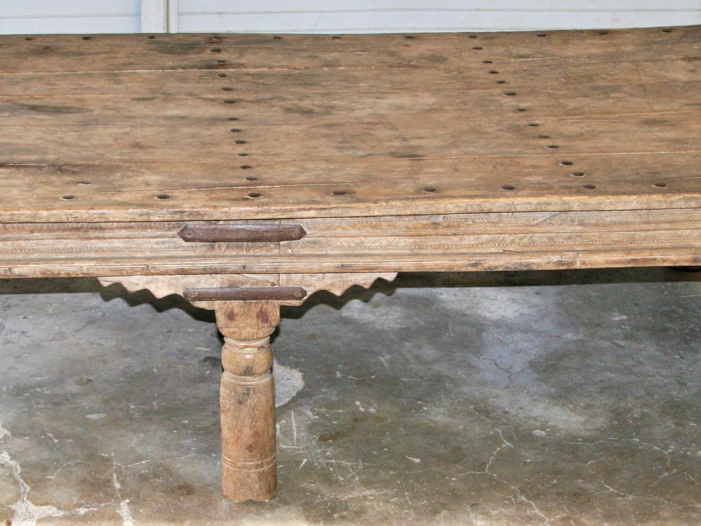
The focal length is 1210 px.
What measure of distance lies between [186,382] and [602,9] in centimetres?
355

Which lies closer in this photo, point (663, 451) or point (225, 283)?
point (225, 283)

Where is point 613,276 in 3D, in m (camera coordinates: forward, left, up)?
(4.66, -0.99, -0.05)

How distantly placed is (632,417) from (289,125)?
130cm

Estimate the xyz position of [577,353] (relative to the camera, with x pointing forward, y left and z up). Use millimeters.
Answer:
(4013, -736, -294)

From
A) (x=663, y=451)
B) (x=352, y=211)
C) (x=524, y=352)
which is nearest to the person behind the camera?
(x=352, y=211)

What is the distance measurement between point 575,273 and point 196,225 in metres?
2.30

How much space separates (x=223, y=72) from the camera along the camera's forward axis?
12.2ft

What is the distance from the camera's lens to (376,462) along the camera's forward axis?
129 inches

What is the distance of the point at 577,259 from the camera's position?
9.45ft

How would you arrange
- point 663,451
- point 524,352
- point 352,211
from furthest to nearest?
point 524,352 → point 663,451 → point 352,211

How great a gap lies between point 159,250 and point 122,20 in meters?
3.62

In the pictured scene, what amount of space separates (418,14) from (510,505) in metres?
3.66

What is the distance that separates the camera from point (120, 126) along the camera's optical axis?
3.29 m

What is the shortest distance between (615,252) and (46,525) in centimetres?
152

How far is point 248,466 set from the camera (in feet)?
9.90

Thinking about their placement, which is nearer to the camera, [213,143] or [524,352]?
[213,143]

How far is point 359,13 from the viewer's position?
6.15 meters

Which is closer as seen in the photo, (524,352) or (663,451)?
(663,451)

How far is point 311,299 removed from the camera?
4393 millimetres

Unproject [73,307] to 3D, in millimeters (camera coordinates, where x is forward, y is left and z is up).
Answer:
(4265, 989, -160)

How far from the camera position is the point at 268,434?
300 cm

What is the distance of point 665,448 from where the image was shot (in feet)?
11.1
